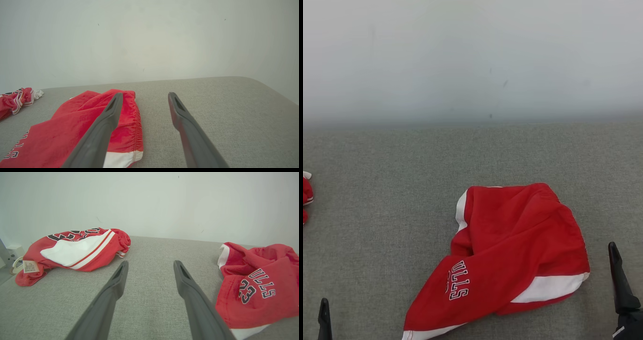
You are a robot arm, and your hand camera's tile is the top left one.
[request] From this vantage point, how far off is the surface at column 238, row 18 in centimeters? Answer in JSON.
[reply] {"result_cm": 44.6}
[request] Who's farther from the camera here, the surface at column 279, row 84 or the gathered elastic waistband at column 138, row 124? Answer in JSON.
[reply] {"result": "surface at column 279, row 84"}
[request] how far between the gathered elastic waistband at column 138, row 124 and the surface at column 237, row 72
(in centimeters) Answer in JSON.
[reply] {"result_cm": 58.3}
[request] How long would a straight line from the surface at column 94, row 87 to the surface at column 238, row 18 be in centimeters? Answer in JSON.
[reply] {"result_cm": 64.5}
